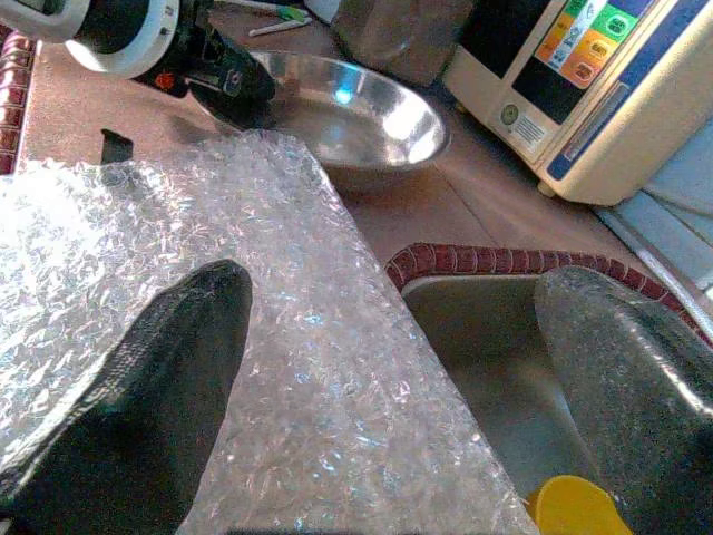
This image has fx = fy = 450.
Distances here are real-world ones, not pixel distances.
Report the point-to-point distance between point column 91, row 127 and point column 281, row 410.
Around 18.9 cm, point to point.
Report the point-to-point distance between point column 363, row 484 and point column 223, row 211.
Around 11.5 cm, point to point.
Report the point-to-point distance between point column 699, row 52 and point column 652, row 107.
Around 4.2 cm, point to point.
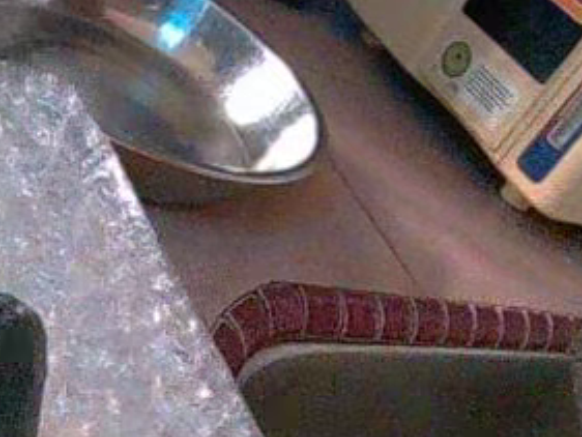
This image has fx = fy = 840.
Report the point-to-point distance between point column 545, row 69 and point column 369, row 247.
Around 14.2 cm, point to point.
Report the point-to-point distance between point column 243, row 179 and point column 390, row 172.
Around 14.9 cm, point to point.
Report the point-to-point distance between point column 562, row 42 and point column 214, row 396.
Around 30.5 cm, point to point.
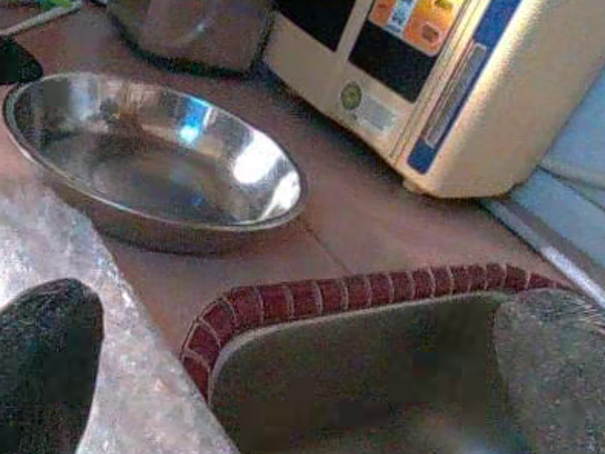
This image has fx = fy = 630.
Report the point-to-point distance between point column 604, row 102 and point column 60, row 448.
Around 51.4 cm, point to point.
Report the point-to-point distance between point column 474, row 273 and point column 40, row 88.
Around 28.2 cm, point to point.
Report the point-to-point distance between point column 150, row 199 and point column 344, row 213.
Around 13.1 cm, point to point.
